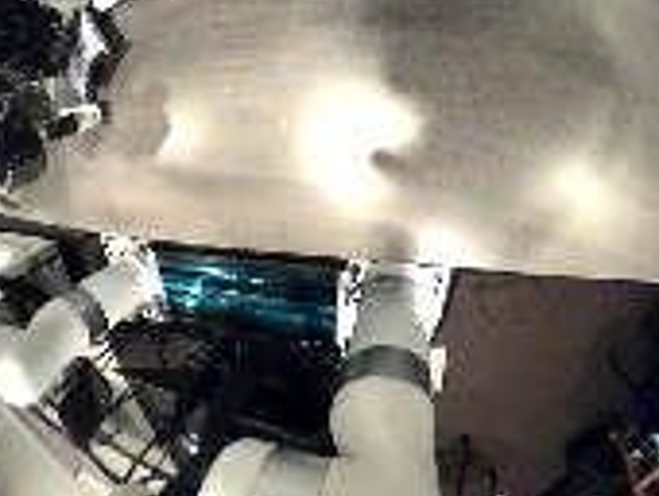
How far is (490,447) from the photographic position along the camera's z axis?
147.7 cm

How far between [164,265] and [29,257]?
1.595m

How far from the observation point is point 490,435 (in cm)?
143.5

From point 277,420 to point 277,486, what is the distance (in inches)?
9.14

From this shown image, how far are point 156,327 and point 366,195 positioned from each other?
1.630 feet

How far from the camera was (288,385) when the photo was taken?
0.467 metres

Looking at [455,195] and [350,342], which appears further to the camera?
[350,342]

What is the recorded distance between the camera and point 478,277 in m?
1.133

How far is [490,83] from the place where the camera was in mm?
204

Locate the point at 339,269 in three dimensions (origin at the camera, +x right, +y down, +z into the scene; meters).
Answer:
(0.013, 0.028, 0.390)

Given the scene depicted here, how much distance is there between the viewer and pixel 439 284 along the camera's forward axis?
359 mm

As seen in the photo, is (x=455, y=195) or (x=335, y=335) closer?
(x=455, y=195)

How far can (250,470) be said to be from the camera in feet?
0.506

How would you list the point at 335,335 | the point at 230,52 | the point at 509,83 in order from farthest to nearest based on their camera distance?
the point at 335,335
the point at 230,52
the point at 509,83

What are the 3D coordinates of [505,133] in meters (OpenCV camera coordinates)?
(0.146, -0.093, 0.217)

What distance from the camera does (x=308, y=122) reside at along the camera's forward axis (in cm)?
24.6

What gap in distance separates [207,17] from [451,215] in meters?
0.287

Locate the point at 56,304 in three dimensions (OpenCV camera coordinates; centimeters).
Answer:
(-40.8, 7.9, 31.6)

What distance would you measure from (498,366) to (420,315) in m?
1.204

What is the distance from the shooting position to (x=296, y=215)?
284mm

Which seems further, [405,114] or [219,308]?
[219,308]

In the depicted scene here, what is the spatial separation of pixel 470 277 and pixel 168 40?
120.6 centimetres

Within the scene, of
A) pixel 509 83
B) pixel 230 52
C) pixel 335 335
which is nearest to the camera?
pixel 509 83
